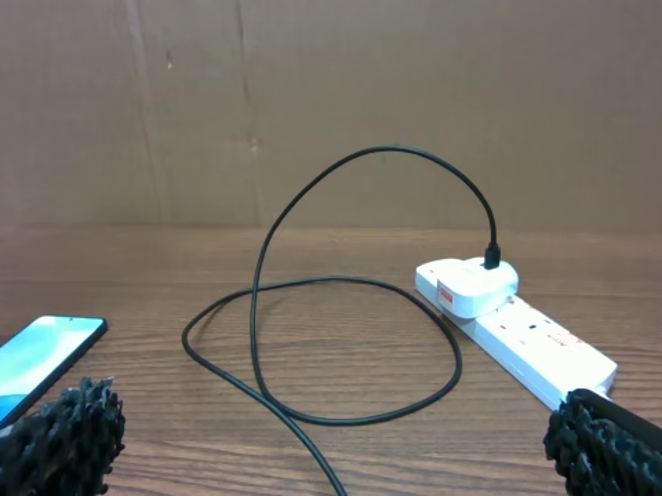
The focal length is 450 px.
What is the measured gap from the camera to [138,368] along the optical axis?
0.384 m

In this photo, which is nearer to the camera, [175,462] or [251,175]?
[175,462]

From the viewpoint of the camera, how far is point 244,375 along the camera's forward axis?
370mm

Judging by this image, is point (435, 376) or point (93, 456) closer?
point (93, 456)

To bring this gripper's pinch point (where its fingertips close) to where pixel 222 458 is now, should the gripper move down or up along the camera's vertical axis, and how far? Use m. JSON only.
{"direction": "down", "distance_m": 0.105}

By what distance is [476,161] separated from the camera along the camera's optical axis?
0.574 meters

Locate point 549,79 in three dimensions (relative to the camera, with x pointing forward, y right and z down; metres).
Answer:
(0.520, 0.261, -0.201)

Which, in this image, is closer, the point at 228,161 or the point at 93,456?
the point at 93,456

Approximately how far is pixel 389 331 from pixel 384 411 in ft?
0.317

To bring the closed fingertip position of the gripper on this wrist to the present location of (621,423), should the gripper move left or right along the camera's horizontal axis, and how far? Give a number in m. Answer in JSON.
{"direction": "right", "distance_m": 0.047}

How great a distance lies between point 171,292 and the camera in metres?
0.492

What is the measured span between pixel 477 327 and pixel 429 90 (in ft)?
1.012

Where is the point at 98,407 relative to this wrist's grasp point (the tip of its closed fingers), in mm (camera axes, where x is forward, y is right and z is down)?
(-8, -48, -4)

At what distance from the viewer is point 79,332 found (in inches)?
16.46

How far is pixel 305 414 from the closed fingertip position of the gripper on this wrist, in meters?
0.248

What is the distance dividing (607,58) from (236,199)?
19.54 inches

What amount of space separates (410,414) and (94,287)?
15.09 inches

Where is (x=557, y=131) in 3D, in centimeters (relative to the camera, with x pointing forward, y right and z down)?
(54.6, 28.4, -14.6)

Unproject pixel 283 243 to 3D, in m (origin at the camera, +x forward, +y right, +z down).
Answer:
(0.593, -0.062, -0.006)

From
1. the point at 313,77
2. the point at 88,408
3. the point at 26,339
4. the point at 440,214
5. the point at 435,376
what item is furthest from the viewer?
the point at 440,214

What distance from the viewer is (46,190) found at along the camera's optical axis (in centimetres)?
66.4

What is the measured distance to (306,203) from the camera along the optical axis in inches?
24.67

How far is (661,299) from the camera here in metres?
0.437

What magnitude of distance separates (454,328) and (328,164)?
29.0cm

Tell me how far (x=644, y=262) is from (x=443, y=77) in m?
0.322

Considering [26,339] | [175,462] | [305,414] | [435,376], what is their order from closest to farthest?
[175,462] < [305,414] < [435,376] < [26,339]

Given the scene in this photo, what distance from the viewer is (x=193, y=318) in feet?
1.464
